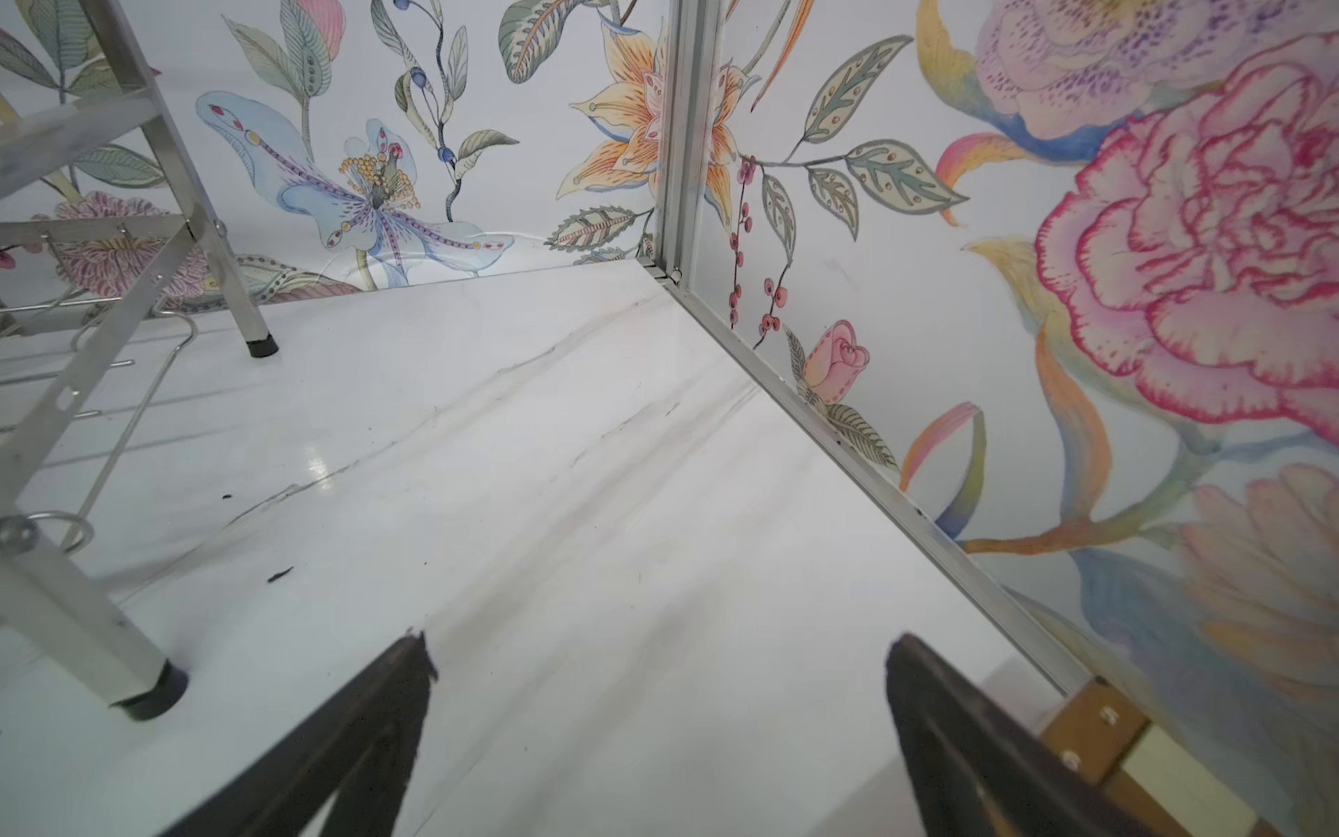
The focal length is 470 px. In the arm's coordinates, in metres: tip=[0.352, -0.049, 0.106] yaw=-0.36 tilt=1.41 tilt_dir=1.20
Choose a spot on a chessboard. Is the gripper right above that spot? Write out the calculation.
Chessboard: pixel (1093, 731)
Spot straight below the gripper: (631, 824)
Error right in the image ≈ 0.149 m
Error up in the image ≈ 0.015 m
Image right, in the arm's axes = (cos(yaw), sin(yaw)) = (cos(-0.36), sin(-0.36)) = (0.936, -0.352)
Image up, in the arm's axes = (-sin(yaw), cos(yaw)) = (0.352, 0.936)
Move = error right × image right + error up × image up = 0.149 × (0.936, -0.352) + 0.015 × (0.352, 0.936) = (0.145, -0.038) m
Target = tip + move = (0.352, -0.049) + (0.145, -0.038) = (0.497, -0.087) m
Distance to move = √(0.145² + (-0.038)²) = 0.150 m
Lined up (within 0.02 m)? 0.150 ≥ 0.02, so no
